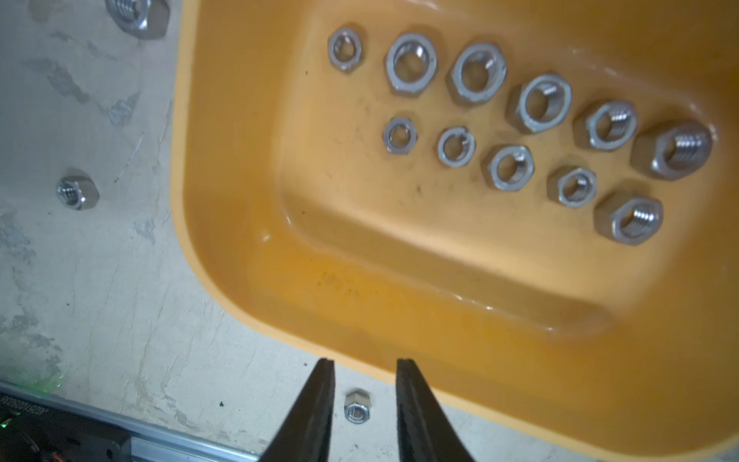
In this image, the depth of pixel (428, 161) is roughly 15 cm.
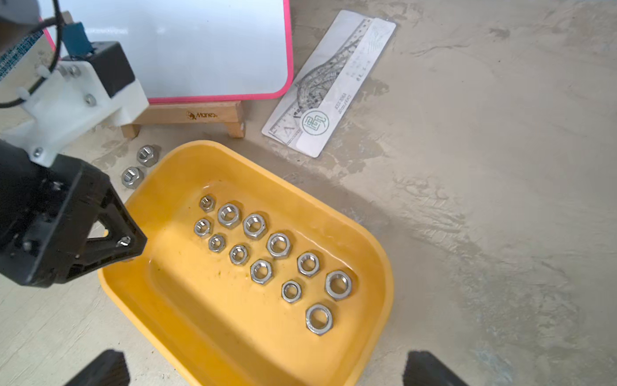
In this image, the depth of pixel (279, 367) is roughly 27 cm.
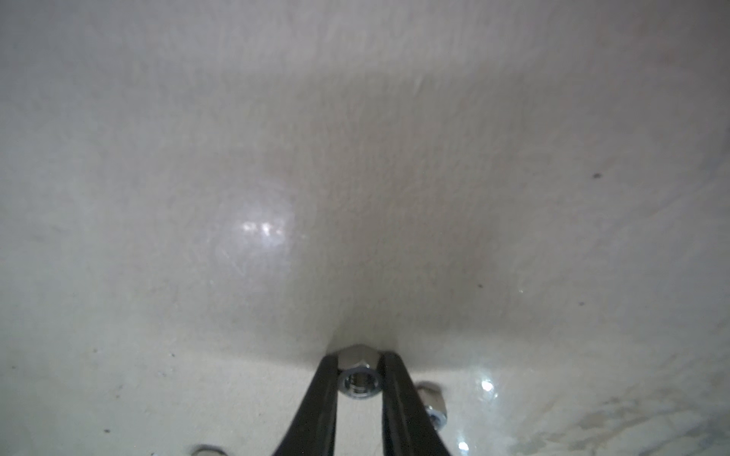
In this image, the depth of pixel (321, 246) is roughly 8 cm.
